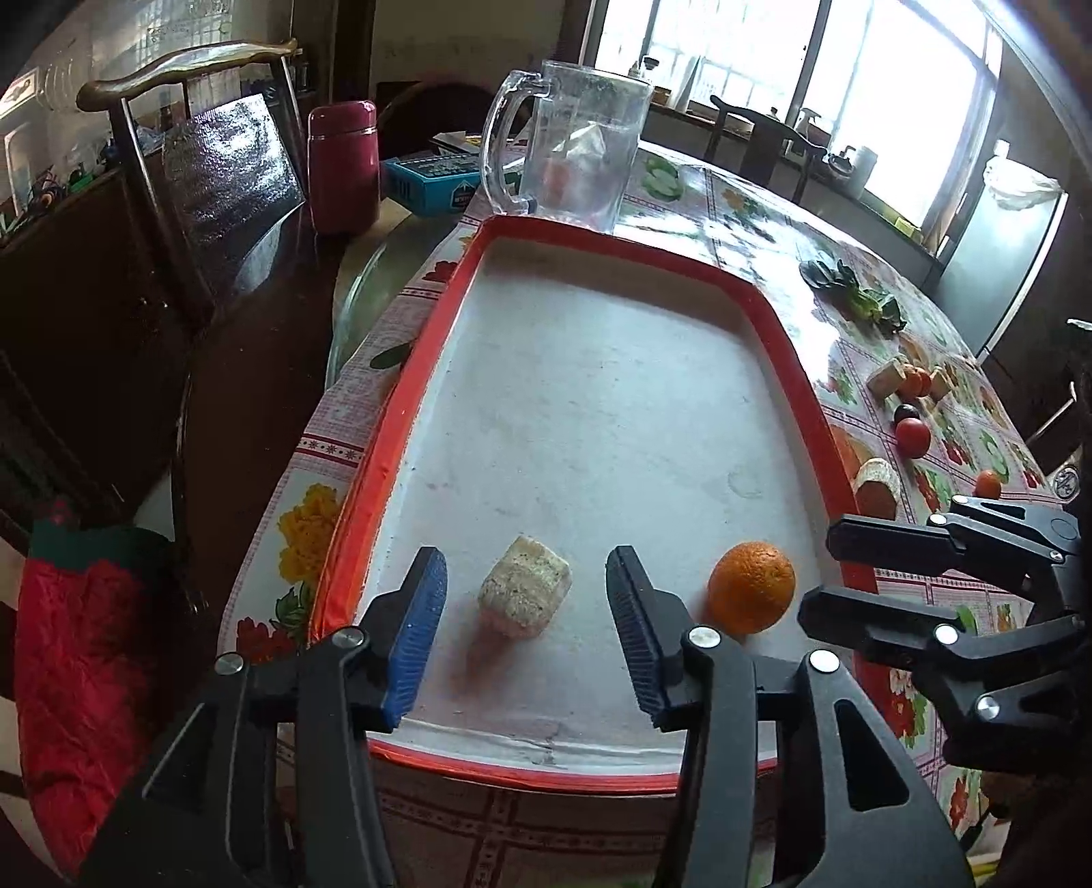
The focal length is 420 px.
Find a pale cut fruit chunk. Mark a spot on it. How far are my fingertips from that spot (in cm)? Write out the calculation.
Where the fingertips would meet: pixel (523, 558), depth ≈ 13.1 cm
Pale cut fruit chunk: pixel (525, 595), depth ≈ 11.7 cm
Ahead = object depth − fingertip depth = 11.7 − 13.1 = -1.4 cm
Right of the fingertips ≈ 0.0 cm
Down from the fingertips ≈ 0.8 cm
Straight-line distance = √(ahead² + right² + down²) = √((-1.4)² + 0.0² + 0.8²) = 1.6 cm
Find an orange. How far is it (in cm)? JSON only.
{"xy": [752, 595], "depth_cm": 12.3}
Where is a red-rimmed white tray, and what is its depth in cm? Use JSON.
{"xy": [614, 399], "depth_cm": 20.6}
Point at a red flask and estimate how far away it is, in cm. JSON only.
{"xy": [344, 167], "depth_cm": 29.2}
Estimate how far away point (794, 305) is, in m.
0.33
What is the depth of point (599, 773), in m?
0.10
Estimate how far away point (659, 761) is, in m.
0.11
